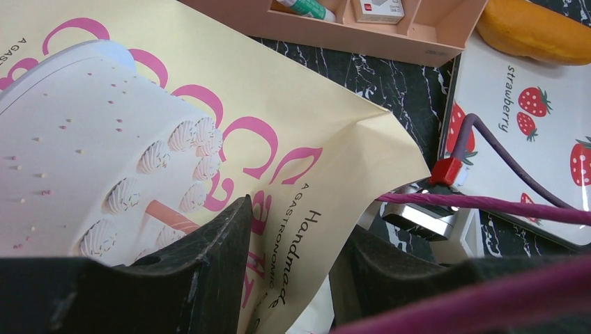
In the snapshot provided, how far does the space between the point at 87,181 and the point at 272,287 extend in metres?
0.085

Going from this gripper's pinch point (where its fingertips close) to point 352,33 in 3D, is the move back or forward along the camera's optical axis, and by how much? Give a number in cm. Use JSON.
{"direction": "forward", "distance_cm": 17.4}

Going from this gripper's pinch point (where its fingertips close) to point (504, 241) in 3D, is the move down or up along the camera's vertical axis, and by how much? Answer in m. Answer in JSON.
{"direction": "down", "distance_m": 0.069}

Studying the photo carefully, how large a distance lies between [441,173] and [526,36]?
345mm

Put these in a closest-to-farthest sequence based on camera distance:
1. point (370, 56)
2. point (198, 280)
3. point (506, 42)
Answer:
point (198, 280)
point (370, 56)
point (506, 42)

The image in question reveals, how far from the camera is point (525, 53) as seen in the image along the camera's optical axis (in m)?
0.414

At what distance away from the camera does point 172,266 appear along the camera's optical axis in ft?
0.229

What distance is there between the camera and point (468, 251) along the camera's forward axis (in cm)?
18.7

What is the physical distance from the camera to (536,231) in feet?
1.243

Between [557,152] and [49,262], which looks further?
[557,152]

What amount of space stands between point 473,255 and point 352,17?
27.1cm

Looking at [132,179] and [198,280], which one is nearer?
[198,280]

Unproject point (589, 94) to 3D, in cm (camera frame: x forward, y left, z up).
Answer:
(46.9, -47.2, 11.8)

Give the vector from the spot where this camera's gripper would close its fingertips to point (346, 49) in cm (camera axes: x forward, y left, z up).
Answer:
(20.2, -6.8, 15.9)

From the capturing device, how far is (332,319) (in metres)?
0.282

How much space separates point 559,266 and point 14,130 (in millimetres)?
163

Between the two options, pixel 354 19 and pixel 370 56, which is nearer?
pixel 354 19

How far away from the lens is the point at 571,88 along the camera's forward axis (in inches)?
18.15

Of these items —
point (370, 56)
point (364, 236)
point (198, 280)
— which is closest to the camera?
point (198, 280)

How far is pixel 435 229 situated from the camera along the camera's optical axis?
198 mm

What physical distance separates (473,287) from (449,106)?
38.8cm

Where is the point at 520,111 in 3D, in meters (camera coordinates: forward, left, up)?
(0.419, -0.324, 0.082)

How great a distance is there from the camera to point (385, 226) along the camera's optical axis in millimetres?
323

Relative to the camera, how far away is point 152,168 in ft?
0.430

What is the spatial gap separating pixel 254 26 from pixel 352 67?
0.404ft

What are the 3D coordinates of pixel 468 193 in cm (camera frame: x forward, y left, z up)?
(36.1, -21.6, -2.8)

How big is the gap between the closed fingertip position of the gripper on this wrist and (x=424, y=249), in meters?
0.247
